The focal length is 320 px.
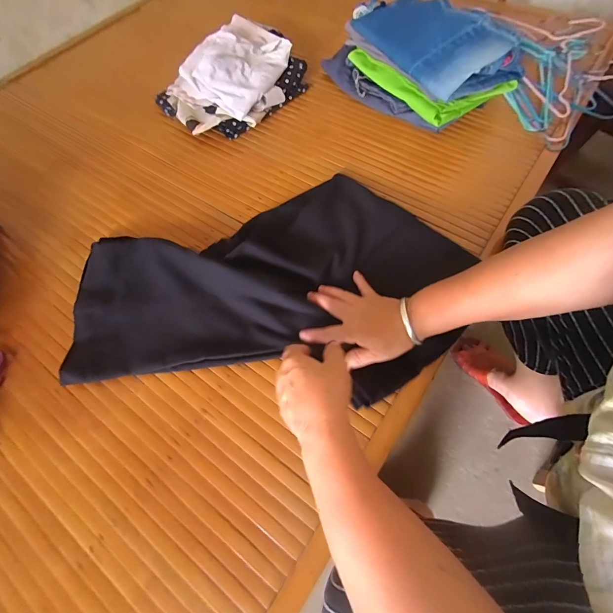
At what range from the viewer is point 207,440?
0.404 metres

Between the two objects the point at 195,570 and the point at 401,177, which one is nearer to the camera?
the point at 195,570

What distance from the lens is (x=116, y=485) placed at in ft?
1.266

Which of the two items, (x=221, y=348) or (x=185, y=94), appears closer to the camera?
(x=221, y=348)

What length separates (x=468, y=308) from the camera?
342mm

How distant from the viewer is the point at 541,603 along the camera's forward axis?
0.248m

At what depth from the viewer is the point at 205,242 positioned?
1.765 feet

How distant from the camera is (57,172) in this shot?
631 millimetres

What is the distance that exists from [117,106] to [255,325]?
2.180 ft

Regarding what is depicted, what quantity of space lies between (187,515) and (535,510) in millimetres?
364

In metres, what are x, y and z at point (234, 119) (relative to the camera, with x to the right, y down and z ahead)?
(-0.139, -0.363, 0.630)

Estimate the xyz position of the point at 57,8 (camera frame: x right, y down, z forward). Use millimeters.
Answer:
(-612, -732, 796)

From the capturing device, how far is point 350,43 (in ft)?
2.205

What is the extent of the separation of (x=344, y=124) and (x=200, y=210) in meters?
0.336

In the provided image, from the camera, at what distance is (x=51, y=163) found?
64.5cm

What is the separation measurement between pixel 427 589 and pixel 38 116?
1032 millimetres

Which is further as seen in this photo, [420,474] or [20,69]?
[20,69]

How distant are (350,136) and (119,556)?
28.70 inches

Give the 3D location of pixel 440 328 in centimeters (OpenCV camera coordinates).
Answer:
(15.0, 2.5, 36.1)

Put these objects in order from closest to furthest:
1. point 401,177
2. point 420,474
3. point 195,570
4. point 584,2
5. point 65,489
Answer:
1. point 195,570
2. point 65,489
3. point 401,177
4. point 420,474
5. point 584,2

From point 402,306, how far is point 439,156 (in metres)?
0.379

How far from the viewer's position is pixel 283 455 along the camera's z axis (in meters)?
0.394

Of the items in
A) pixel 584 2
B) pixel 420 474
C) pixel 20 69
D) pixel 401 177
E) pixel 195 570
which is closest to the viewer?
pixel 195 570
